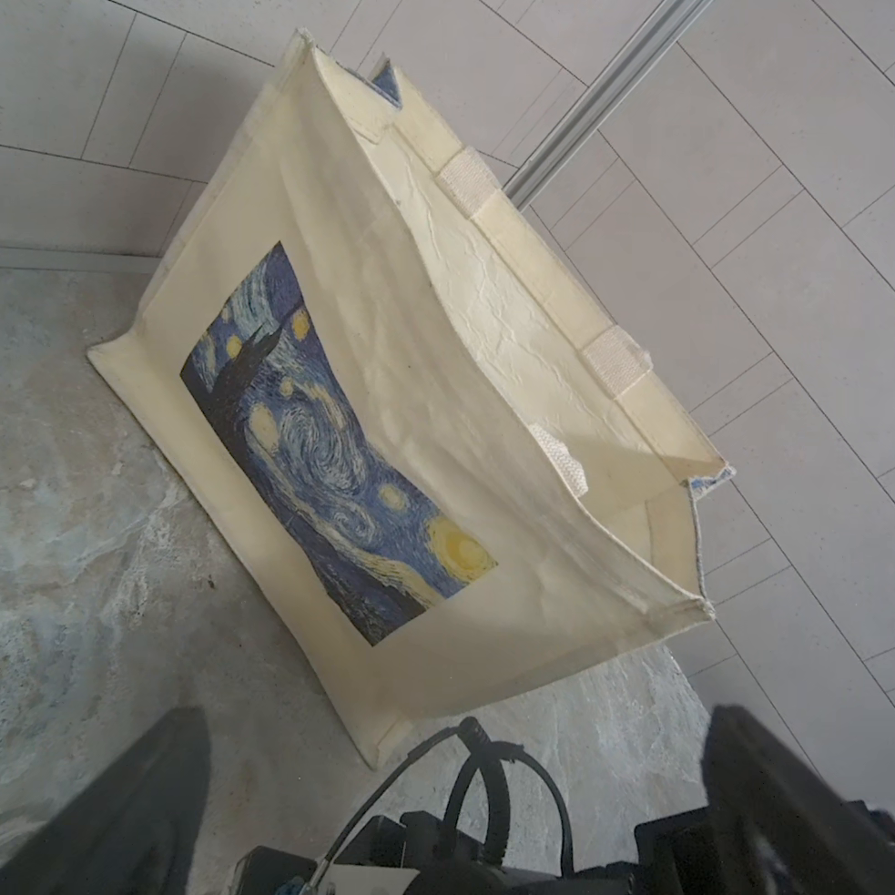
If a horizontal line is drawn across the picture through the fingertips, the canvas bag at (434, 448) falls above it.
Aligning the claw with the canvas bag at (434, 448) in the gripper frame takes 0.5 in left and 3.2 in down.
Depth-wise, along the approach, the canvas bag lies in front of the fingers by 7.9 in.
